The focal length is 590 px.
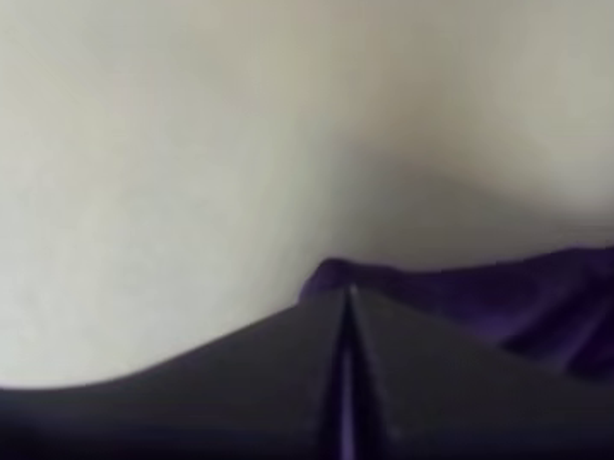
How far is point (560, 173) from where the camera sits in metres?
0.211

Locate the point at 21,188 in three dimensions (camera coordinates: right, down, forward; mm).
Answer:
(-76, -9, 143)

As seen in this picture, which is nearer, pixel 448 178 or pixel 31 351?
pixel 31 351

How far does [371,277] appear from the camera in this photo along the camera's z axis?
176mm

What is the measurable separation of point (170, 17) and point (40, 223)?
0.070 m

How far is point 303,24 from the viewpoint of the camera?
0.179 m

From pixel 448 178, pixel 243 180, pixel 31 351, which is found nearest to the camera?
pixel 31 351

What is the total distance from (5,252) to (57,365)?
0.032 meters

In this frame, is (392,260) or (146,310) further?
(392,260)

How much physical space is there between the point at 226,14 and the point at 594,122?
156 millimetres

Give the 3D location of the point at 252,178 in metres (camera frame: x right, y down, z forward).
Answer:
(-0.016, -0.014, 0.167)

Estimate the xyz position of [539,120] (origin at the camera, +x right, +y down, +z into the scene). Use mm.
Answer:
(89, -41, 211)

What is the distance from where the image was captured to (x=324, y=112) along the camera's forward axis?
178 mm

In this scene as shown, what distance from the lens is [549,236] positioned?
0.205m

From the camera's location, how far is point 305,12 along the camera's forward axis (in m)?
0.179

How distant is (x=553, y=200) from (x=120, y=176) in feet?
0.501

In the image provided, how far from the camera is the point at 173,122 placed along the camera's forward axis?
0.526 ft

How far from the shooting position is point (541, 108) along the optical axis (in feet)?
0.695

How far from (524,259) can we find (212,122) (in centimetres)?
11.7

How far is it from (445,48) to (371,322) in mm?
145

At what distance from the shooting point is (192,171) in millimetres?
161

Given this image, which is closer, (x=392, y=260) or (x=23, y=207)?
(x=23, y=207)

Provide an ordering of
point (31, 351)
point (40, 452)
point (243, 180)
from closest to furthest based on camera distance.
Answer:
point (40, 452) → point (31, 351) → point (243, 180)
